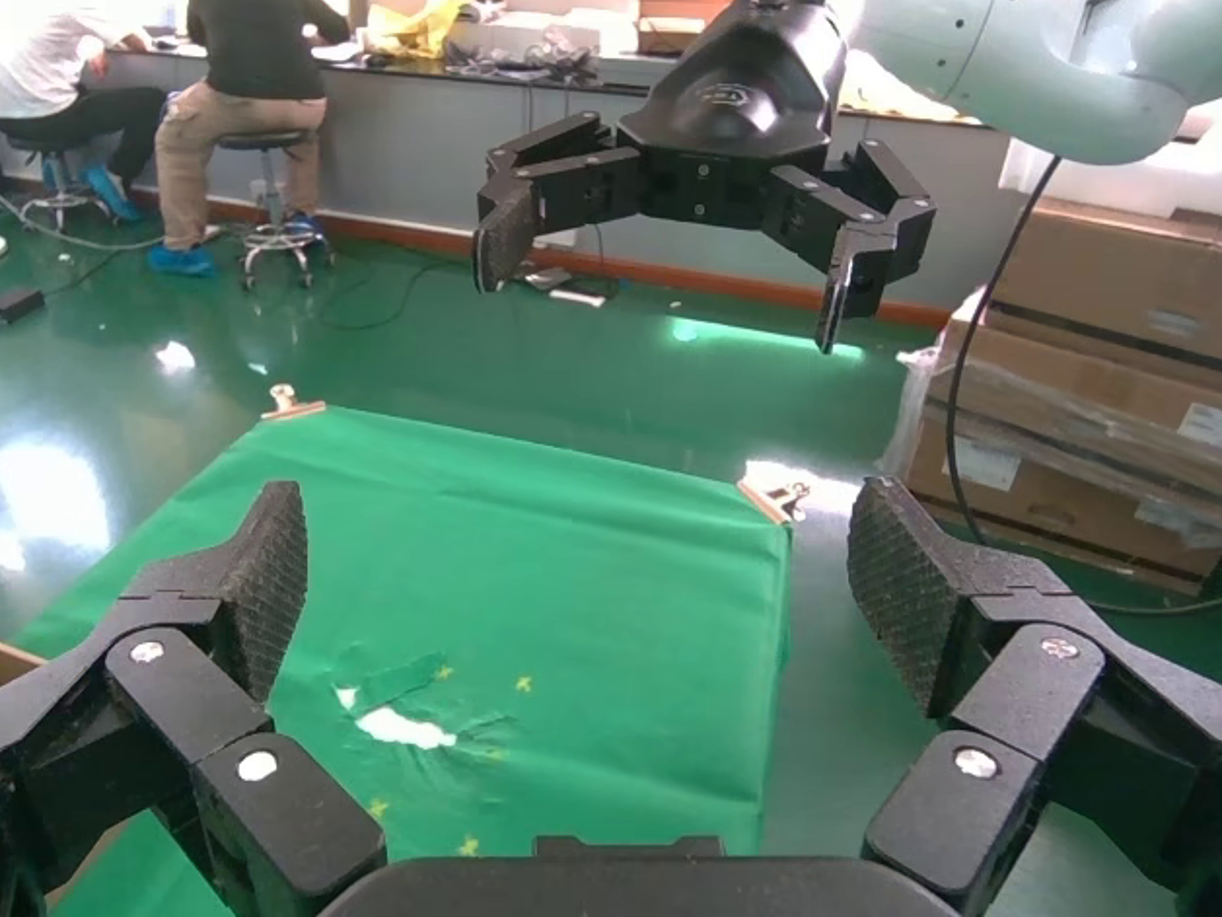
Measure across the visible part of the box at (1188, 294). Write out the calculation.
True size ≈ 28.3 cm
Edges: (1167, 376), (1207, 221)
Size in pixels = √((1207 − 1167)² + (376 − 221)²) = 160 px
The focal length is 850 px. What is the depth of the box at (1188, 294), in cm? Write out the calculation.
Distance = focal length × true size / size in pixels = 850 × 28.3 / 160 = 150.3 cm
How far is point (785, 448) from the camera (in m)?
2.386
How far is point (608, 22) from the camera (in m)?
3.353
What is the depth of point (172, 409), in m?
2.507
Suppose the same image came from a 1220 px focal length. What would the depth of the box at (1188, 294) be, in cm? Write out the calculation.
Distance = focal length × true size / size in pixels = 1220 × 28.3 / 160 = 215.8 cm
